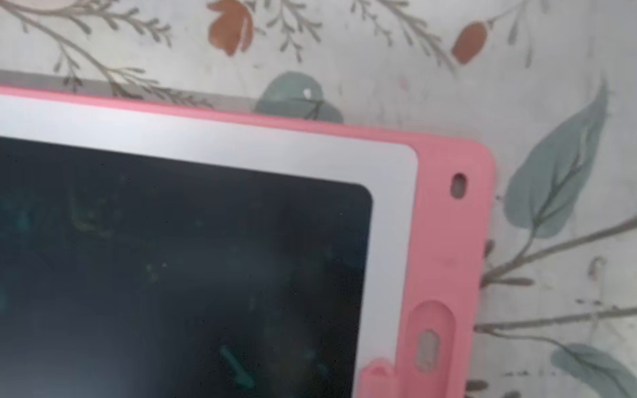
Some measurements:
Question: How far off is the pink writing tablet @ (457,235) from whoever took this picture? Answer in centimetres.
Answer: Somewhere near 9cm.

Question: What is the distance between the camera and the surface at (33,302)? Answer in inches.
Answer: Looks like 5in.

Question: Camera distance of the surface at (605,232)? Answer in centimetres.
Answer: Roughly 9cm.

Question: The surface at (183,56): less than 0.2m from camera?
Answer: yep

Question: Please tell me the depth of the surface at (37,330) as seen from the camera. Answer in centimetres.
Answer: It's roughly 11cm from the lens.

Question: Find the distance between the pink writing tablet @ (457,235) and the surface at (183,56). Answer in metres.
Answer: It's about 0.07m.

